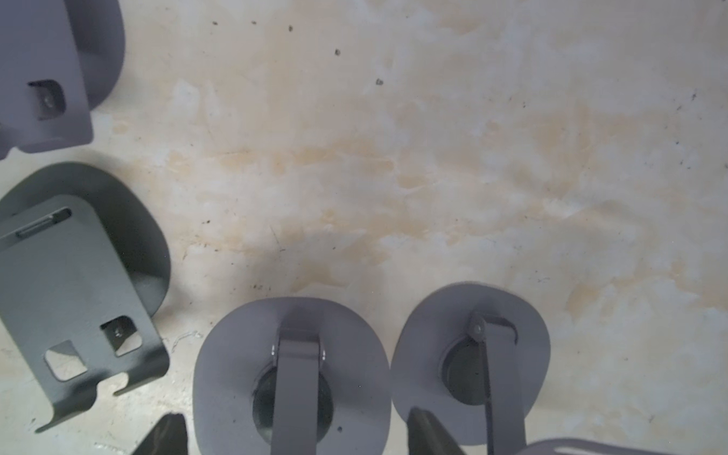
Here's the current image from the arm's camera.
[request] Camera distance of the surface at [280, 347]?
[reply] 13.6 cm.
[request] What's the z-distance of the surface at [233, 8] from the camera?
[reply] 14.8 cm.
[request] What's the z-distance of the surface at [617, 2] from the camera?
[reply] 18.7 cm.
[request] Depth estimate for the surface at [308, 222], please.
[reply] 17.2 cm.
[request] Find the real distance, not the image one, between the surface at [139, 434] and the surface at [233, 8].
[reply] 19.8 cm.
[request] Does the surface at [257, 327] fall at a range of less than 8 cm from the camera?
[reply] Nope.
